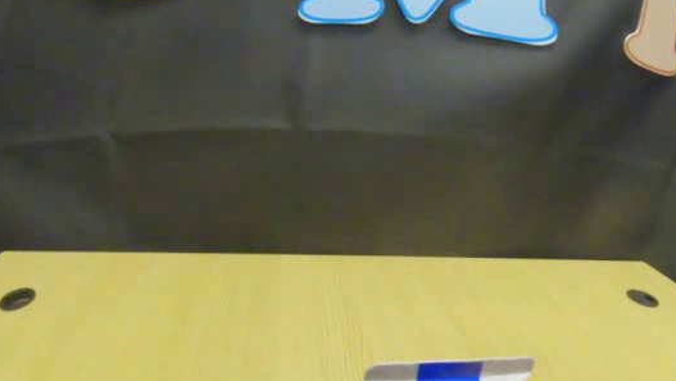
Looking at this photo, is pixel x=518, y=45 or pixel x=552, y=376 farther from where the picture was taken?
pixel x=518, y=45

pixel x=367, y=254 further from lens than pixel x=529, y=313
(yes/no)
yes

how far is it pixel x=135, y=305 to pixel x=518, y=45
64.4 cm

